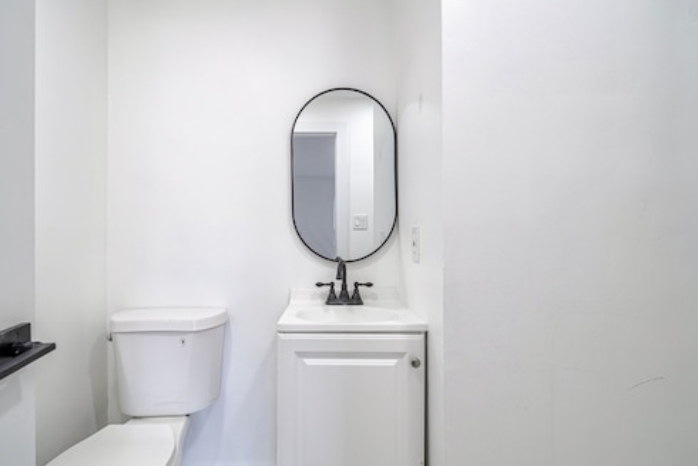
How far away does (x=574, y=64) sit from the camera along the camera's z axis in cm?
99

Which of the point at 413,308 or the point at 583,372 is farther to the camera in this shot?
the point at 413,308

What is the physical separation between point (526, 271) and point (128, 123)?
162 cm

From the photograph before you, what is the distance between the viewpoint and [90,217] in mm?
1325

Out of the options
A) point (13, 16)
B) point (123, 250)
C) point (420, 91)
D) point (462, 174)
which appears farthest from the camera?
point (123, 250)

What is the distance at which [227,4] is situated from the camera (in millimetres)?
1511

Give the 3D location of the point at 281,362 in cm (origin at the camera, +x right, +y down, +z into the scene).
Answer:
(-22, 41, 108)

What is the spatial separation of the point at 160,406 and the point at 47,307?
53cm

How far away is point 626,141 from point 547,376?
0.66 meters

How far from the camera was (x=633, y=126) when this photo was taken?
39.7 inches

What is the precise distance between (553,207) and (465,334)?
1.35 ft

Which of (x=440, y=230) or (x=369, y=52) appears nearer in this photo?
(x=440, y=230)

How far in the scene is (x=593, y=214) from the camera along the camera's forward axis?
99 centimetres

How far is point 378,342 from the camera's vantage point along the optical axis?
3.58 ft

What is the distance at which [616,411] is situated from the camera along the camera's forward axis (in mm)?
980

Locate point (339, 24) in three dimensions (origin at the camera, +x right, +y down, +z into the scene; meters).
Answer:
(-0.05, -0.91, 1.56)

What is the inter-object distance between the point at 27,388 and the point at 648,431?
1.48 metres

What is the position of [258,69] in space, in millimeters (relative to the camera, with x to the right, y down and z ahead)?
(-405, -716, 1520)

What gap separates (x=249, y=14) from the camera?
60.0 inches

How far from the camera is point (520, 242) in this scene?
97 cm

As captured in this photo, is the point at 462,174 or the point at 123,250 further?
the point at 123,250

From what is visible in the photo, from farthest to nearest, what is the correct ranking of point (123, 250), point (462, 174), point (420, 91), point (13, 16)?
point (123, 250) → point (420, 91) → point (462, 174) → point (13, 16)

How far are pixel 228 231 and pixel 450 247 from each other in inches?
38.2
